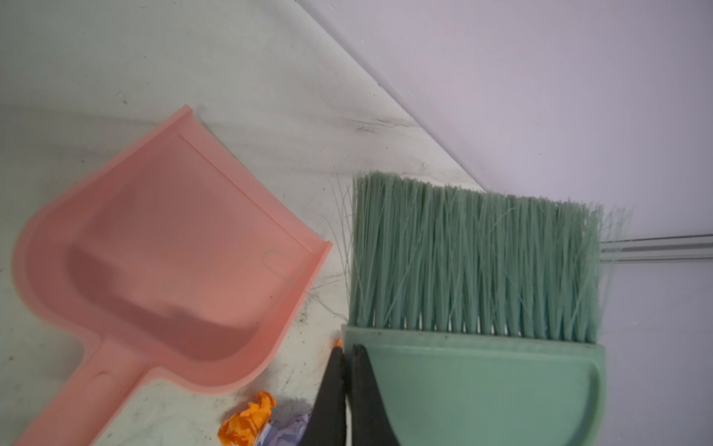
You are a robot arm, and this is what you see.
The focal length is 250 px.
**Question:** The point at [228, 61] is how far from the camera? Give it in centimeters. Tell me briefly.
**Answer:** The depth is 20.5 centimetres.

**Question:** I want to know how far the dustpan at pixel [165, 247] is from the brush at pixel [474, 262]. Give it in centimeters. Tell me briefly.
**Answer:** It comes to 18.3 centimetres.

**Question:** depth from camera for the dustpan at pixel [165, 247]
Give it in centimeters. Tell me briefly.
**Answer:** Approximately 16.3 centimetres.

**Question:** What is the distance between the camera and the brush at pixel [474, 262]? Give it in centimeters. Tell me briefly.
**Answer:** About 11.2 centimetres.

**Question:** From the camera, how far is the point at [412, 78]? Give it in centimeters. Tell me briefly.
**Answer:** 31.8 centimetres from the camera.

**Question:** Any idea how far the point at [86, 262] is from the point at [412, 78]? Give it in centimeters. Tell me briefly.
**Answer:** Estimated: 34.6 centimetres.

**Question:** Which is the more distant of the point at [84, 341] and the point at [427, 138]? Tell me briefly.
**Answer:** It would be the point at [427, 138].

